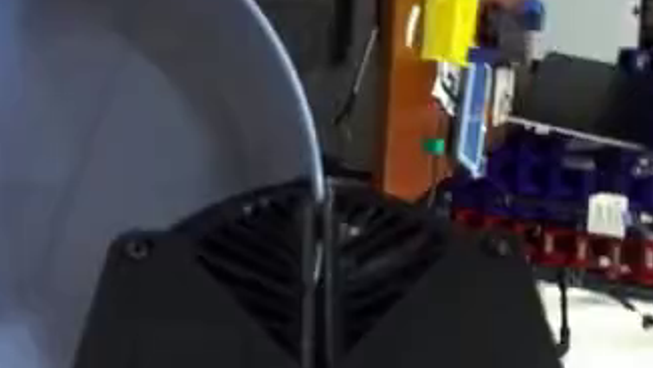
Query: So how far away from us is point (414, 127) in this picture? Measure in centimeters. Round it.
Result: 181 centimeters.
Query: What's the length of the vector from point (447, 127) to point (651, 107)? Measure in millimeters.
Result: 1866 millimeters.
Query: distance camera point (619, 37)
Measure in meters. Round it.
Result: 4.40 meters.
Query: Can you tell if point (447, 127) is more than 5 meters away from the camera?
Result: No.
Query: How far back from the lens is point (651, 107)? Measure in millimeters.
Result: 3527 millimeters.
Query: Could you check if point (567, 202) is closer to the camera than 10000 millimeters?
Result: Yes.
